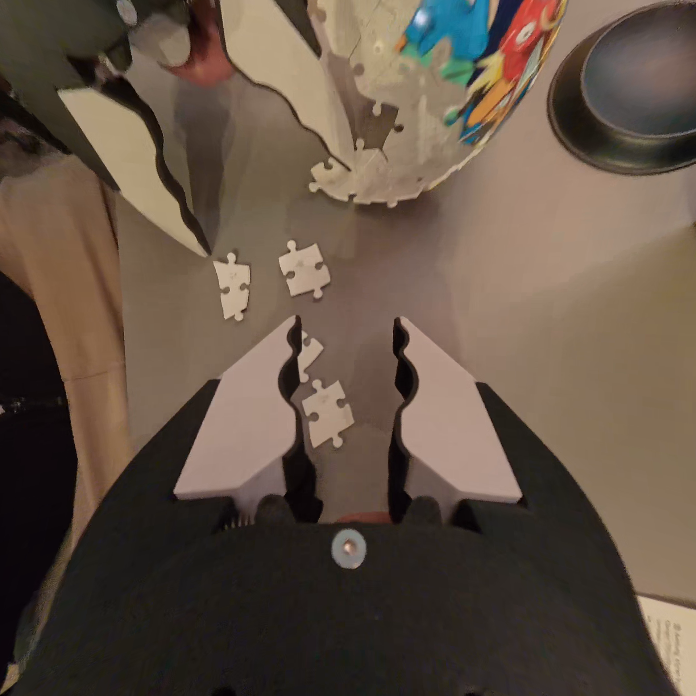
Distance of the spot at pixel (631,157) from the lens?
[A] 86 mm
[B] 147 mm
B
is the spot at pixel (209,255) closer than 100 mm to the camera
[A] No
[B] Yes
A
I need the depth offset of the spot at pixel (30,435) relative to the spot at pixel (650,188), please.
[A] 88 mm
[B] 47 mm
B
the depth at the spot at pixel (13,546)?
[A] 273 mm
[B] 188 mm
B
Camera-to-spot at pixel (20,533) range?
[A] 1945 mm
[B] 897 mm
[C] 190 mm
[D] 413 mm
C
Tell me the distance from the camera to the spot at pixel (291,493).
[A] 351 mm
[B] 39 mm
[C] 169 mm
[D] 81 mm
C
